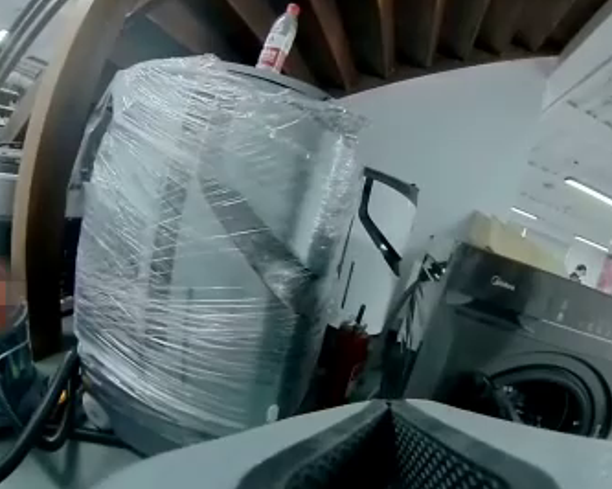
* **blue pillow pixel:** No blue pillow visible.
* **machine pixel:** (535, 352)
